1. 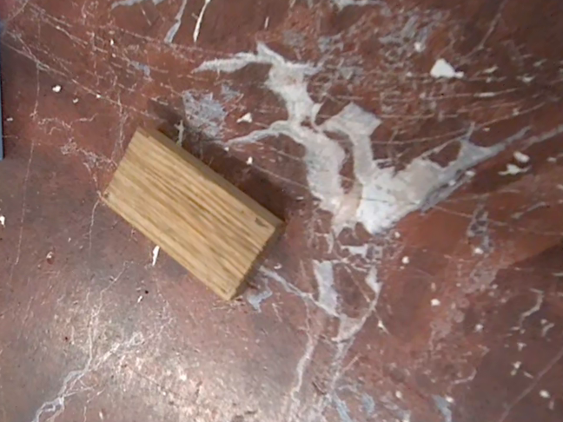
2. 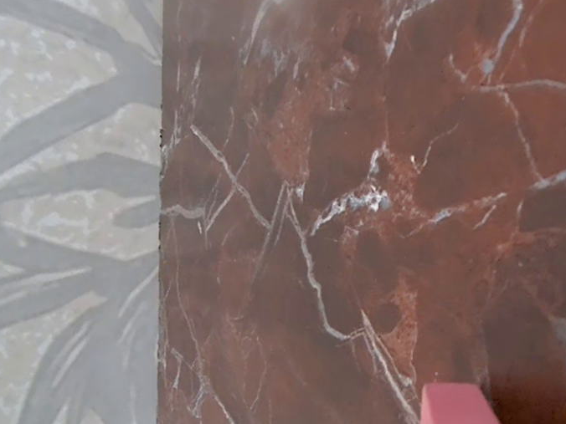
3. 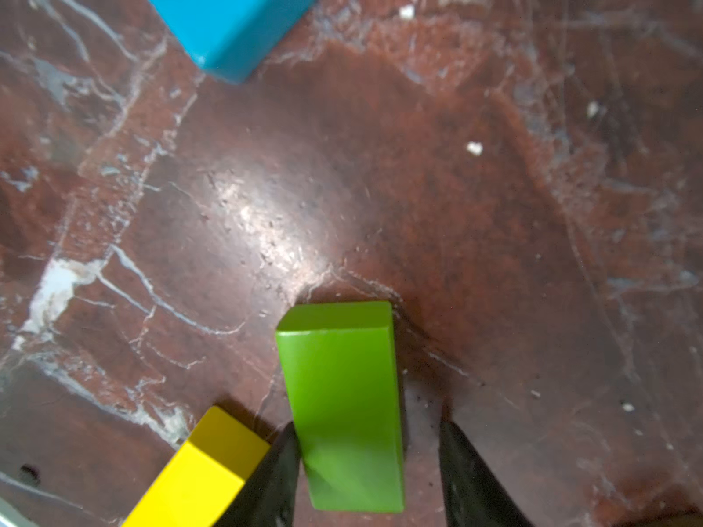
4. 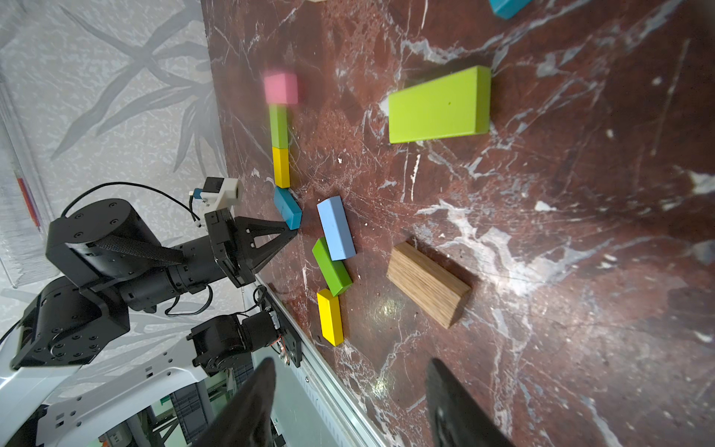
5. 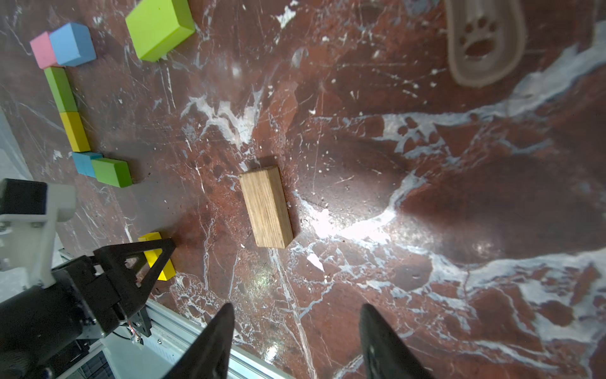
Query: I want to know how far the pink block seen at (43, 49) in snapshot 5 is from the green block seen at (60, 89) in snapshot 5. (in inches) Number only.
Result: 1.6
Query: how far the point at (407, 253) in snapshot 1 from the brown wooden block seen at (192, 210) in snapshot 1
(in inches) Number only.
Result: 2.7
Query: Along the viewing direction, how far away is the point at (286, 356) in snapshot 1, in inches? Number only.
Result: 8.3
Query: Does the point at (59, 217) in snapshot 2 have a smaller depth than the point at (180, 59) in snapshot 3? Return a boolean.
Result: false
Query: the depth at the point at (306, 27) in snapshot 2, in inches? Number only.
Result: 9.6
